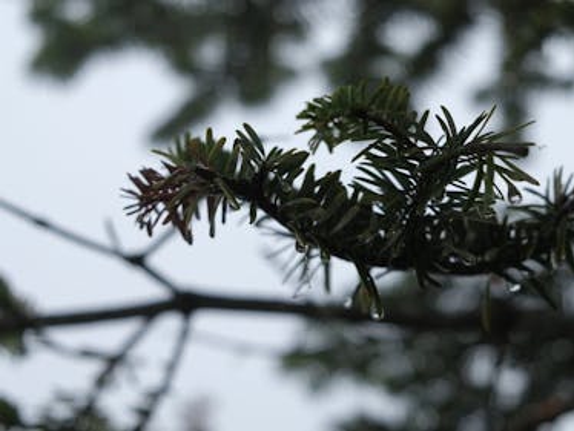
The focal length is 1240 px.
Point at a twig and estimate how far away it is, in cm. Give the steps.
Position in the image: (112, 367)
Edge pixels: (75, 421), (148, 318)
Size in the image = sqrt((148 - 75)^2 + (421 - 318)^2) = 126 px
Real size: about 5.8 cm
Depth = focal length * real size / size in the image = 1240 * 5.8 / 126 = 57.1 cm
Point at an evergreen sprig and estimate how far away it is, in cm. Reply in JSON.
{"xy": [384, 192], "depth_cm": 39.8}
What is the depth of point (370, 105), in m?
0.40
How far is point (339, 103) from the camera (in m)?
0.39
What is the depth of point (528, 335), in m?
0.77
